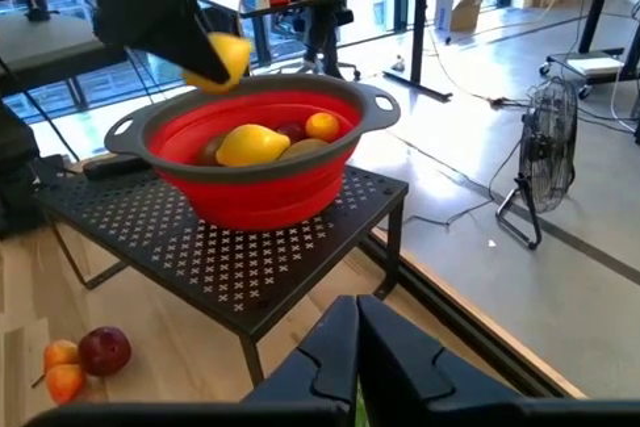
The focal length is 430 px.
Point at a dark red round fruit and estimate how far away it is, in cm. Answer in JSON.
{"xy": [104, 346], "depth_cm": 40.1}
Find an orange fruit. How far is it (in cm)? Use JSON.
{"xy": [322, 124], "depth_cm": 38.8}
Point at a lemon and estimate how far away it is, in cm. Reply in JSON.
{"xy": [252, 145], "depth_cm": 35.5}
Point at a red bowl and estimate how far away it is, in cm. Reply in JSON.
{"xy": [264, 196], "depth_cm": 30.8}
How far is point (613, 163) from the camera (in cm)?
226.4
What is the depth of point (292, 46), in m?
3.69
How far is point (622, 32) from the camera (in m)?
3.53
